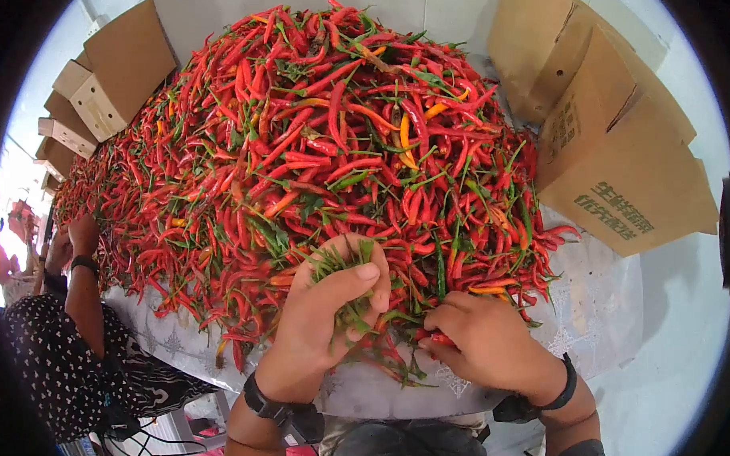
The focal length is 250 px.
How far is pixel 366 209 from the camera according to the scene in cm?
25.5

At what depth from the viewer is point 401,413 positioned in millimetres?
235

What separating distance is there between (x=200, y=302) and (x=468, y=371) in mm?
358

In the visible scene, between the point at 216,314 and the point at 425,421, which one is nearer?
the point at 216,314

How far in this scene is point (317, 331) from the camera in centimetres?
15.1

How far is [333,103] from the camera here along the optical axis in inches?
8.30

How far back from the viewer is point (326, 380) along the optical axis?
0.256 meters

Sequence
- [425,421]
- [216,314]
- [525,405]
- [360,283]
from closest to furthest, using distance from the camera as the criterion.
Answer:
1. [360,283]
2. [525,405]
3. [216,314]
4. [425,421]

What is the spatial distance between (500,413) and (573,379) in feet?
0.309

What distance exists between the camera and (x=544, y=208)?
1.009 ft

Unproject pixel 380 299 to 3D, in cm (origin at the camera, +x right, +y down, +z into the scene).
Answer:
(1.0, 4.9, 16.2)

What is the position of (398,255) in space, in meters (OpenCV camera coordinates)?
(0.034, 0.028, 0.246)

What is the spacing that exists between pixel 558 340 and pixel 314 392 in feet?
1.087

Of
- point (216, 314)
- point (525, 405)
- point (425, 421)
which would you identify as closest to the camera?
point (525, 405)

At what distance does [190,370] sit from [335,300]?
328 millimetres

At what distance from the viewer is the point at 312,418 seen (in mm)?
168

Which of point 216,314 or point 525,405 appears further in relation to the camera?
point 216,314

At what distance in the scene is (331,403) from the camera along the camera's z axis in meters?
0.246

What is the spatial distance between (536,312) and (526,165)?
22.5 cm

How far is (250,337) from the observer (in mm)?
271

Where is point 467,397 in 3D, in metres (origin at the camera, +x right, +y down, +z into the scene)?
(0.129, 0.212, 0.234)

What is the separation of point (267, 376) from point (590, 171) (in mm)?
419
